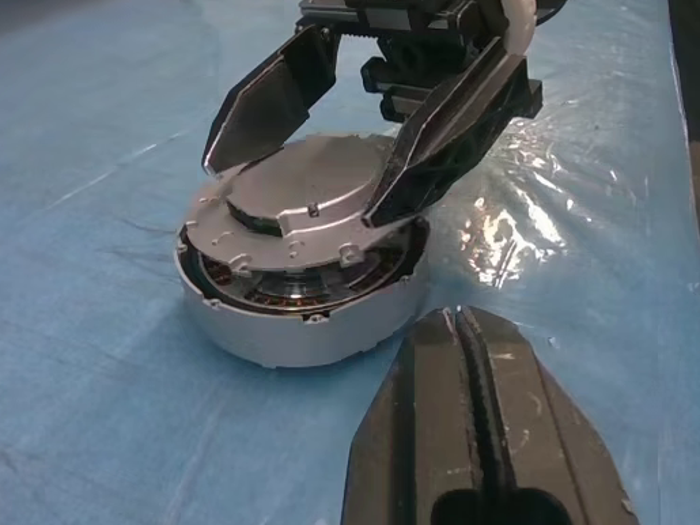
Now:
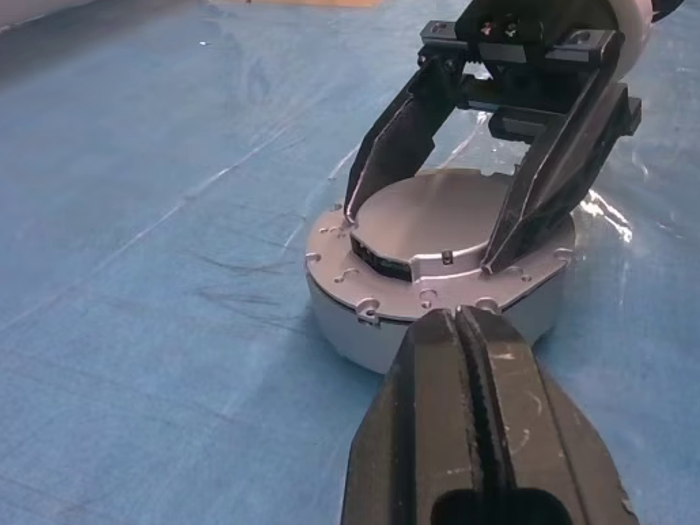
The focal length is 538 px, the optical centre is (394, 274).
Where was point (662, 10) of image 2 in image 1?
[546, 11]
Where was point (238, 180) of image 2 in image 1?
[172, 151]
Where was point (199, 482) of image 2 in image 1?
[79, 411]
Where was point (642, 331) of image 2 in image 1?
[511, 304]
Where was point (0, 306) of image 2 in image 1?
out of view
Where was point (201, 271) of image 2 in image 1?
[120, 231]
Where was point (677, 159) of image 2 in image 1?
[588, 155]
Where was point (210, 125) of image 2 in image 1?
[156, 99]
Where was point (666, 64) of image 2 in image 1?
[604, 67]
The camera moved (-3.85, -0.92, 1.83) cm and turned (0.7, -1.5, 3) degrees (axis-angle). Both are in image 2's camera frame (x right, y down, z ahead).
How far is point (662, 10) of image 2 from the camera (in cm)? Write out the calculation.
In image 1: (546, 11)
Lens distortion: small
Without the rotation = (546, 11) rotated by (-0.7, 1.5, -3) degrees = (546, 9)
Parallax in x = 546 − 662 = -116 px
Pixels from centre = 546 − 394 = 152 px
Depth = (focal length × move right − pixels from centre × move ahead) / parallax = (538 × (-3.85) − 152 × 1.83) / (-116) = (-2071.3 − 278.16) / (-116) = -2349.46 / (-116) = 20.3 cm
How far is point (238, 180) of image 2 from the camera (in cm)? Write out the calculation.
In image 1: (172, 151)
Lens distortion: small
Without the rotation = (172, 151) rotated by (-0.7, 1.5, -3) degrees = (183, 170)
Parallax in x = 183 − 238 = -55 px
Pixels from centre = 183 − 394 = -211 px
Depth = (focal length × move right − pixels from centre × move ahead) / parallax = (538 × (-3.85) − (-211) × 1.83) / (-55) = (-2071.3 − (-386.13)) / (-55) = -1685.17 / (-55) = 30.6 cm
